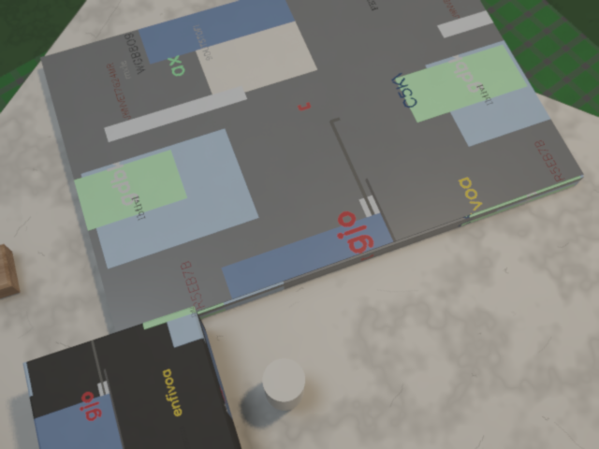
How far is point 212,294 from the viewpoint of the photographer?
30.3 cm

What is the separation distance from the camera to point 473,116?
0.341 meters

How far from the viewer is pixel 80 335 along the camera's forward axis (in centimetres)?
30.6

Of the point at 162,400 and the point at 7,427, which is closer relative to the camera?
the point at 162,400

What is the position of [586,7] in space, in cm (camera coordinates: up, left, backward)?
(37.3, -49.2, -113.9)

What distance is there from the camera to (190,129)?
33.6cm

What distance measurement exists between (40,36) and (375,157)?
3.100ft

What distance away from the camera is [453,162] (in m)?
0.331

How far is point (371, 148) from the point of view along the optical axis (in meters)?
0.333

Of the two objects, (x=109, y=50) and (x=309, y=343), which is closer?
(x=309, y=343)

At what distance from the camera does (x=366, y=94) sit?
0.345 m

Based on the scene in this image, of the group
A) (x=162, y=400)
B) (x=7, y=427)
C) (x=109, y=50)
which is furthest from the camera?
(x=109, y=50)

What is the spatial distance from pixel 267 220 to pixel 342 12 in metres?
0.130

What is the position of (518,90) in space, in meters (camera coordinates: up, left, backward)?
(0.070, -0.115, -0.347)

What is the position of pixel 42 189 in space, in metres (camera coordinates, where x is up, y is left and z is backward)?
(0.018, 0.129, -0.334)

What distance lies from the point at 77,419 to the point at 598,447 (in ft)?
0.721

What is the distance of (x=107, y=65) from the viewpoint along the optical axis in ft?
1.149

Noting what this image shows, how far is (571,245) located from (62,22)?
1.012 metres

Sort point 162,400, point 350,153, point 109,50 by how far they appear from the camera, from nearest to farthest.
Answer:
point 162,400 → point 350,153 → point 109,50

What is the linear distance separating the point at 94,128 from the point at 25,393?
0.131 meters

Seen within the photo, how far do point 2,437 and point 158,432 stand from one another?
0.280 ft

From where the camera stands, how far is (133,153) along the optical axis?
13.00 inches
